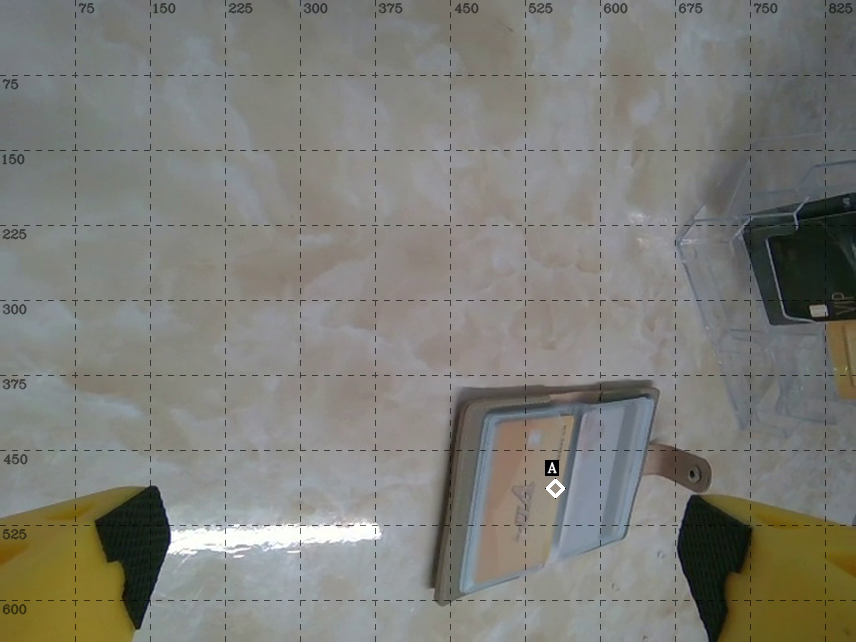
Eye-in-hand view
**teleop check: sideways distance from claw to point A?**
7.2 centimetres to the right

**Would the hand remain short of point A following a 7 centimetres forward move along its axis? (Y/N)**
Y

